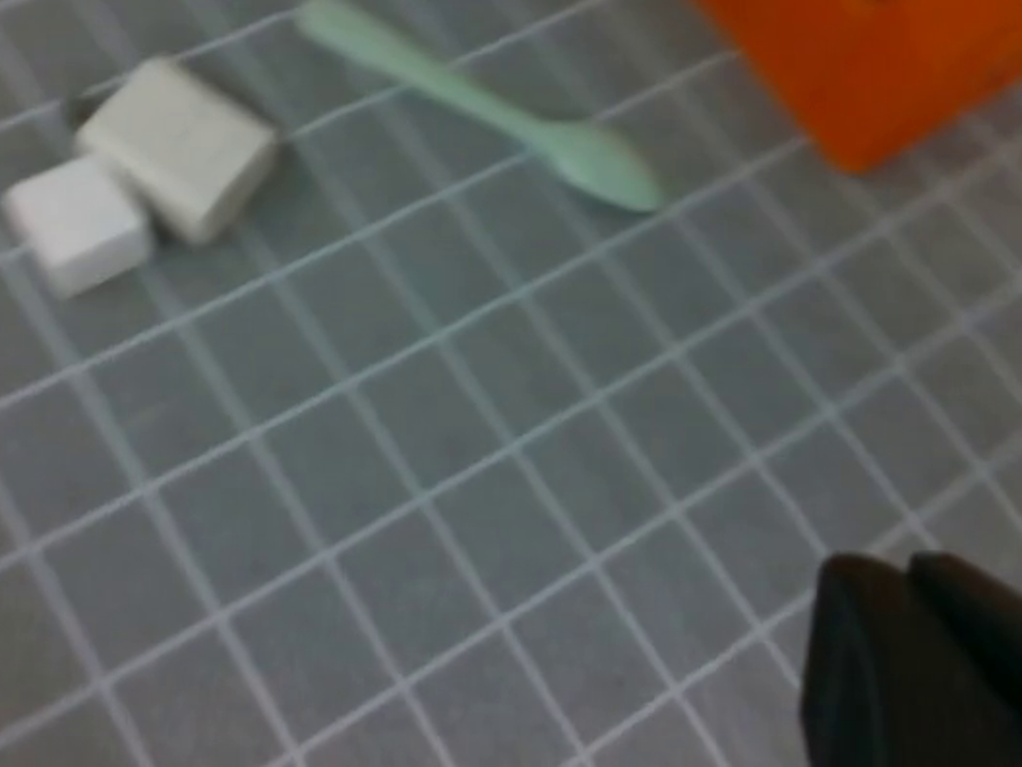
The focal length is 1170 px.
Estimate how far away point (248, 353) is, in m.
0.404
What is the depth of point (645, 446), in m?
0.412
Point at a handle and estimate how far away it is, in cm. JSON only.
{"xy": [331, 22], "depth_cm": 47.9}
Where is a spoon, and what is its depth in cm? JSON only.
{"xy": [595, 157], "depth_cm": 45.4}
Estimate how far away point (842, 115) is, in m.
0.460
